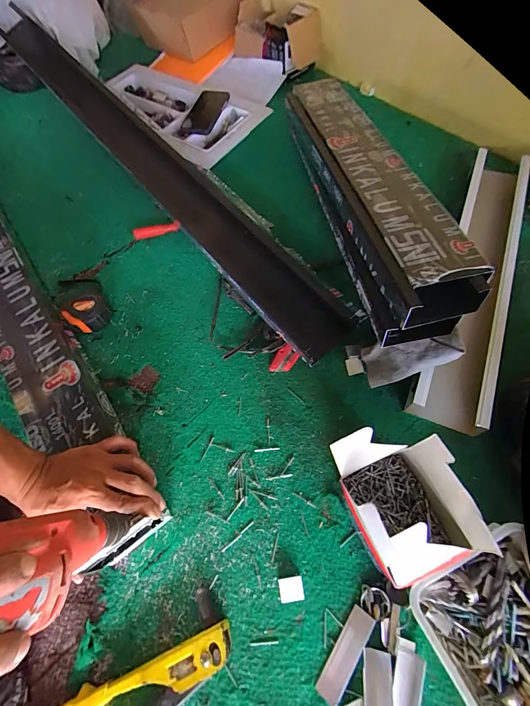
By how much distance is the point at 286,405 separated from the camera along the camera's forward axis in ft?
1.67

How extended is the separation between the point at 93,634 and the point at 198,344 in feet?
1.35

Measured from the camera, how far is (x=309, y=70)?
2.618ft

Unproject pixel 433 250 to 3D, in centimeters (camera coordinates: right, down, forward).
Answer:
(22.4, -13.6, 42.7)

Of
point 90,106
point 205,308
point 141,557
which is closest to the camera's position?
point 141,557

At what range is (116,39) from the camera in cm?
95.6

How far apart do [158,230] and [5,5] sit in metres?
0.87

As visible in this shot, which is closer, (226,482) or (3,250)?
(226,482)

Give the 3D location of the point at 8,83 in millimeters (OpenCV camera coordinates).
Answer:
(-720, -757, 900)

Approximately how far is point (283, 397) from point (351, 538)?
213 millimetres

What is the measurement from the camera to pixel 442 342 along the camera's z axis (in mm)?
455

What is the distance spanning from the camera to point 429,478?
363 millimetres

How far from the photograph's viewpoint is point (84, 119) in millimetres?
739

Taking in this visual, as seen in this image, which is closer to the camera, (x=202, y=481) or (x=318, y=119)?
(x=202, y=481)

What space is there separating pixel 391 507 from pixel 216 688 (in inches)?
11.41

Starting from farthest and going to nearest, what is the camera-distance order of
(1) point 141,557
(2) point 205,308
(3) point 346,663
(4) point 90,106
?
(4) point 90,106, (2) point 205,308, (1) point 141,557, (3) point 346,663

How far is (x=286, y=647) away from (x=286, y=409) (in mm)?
288

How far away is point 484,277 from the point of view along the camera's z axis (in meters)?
0.40

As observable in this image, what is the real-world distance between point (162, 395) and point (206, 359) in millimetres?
92

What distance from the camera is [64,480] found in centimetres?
37.2

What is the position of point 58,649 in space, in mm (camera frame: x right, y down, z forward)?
(-255, 366, 395)

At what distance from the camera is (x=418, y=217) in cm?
46.5

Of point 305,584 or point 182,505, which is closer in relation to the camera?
point 305,584
